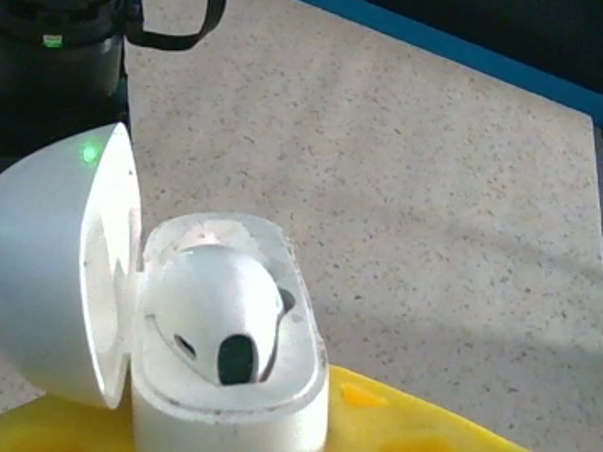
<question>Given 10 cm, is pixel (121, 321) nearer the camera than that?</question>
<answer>yes</answer>
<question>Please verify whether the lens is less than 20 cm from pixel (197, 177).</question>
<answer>no</answer>
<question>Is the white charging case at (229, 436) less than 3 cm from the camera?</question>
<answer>no</answer>
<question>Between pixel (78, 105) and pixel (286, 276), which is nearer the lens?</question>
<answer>pixel (286, 276)</answer>
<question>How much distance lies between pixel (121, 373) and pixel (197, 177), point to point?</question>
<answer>34.6 cm</answer>
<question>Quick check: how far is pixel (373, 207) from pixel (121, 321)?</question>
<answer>37.4 cm</answer>
